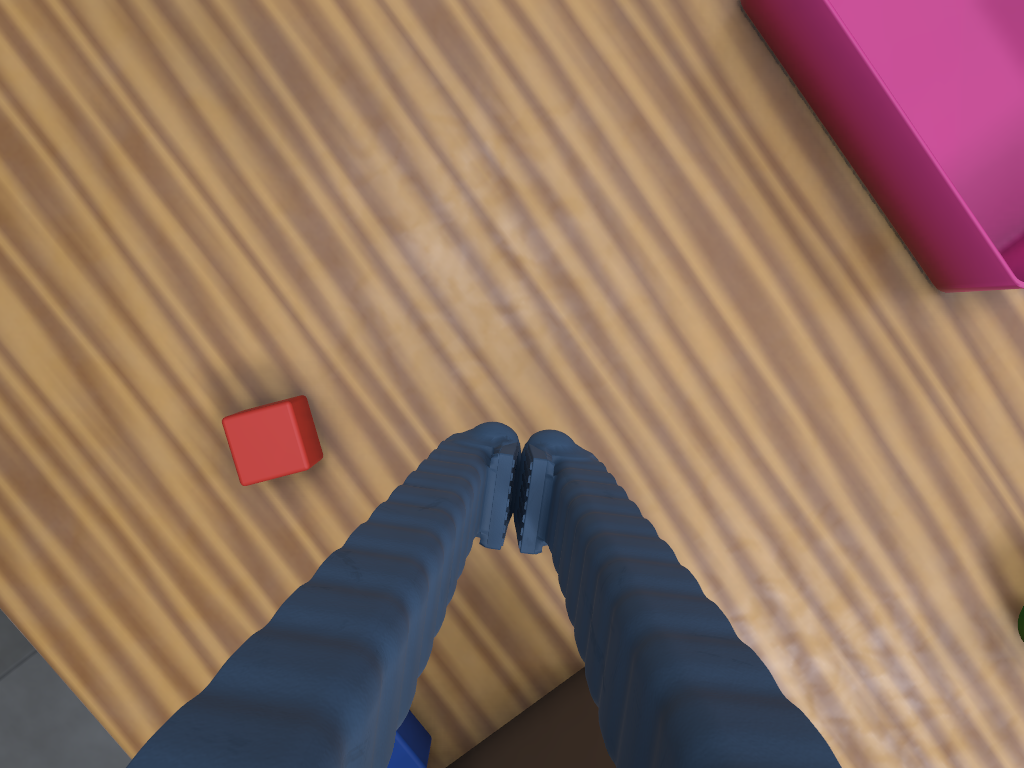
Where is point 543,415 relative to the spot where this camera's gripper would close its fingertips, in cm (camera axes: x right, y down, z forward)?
(2.6, -1.5, 32.2)

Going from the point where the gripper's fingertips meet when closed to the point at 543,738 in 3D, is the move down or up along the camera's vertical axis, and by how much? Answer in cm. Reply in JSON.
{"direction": "down", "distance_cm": 25.5}

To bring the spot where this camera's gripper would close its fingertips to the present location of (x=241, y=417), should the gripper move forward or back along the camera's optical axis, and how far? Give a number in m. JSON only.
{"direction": "forward", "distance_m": 0.269}

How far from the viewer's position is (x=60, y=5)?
58.4cm

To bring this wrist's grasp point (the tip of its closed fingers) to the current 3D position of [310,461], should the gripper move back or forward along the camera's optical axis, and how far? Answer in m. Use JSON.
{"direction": "forward", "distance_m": 0.280}

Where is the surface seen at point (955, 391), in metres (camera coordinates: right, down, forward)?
(0.398, 0.007, 0.624)

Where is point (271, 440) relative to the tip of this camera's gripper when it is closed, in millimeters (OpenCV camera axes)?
(-200, 3, 271)

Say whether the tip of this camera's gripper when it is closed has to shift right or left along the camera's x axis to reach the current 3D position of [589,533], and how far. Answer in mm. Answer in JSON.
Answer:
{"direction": "right", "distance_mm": 19}

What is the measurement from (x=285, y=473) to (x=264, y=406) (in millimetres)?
58

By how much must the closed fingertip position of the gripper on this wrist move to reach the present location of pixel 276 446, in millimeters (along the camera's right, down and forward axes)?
(-196, 8, 271)

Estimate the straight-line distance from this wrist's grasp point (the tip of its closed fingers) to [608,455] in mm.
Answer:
337

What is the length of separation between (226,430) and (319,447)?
0.080 meters

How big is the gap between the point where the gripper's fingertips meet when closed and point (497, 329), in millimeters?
327

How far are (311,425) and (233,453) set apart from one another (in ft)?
0.222

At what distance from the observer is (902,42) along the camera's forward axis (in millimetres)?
591

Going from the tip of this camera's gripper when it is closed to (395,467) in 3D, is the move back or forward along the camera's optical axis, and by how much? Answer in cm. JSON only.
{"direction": "forward", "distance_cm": 32.5}

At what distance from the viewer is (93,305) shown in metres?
0.608

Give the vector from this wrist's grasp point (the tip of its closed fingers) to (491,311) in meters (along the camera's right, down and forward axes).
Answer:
(-0.020, -0.107, 0.312)

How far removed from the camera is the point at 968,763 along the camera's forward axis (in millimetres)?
658

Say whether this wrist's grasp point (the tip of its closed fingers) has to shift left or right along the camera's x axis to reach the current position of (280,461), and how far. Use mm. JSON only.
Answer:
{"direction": "left", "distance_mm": 193}
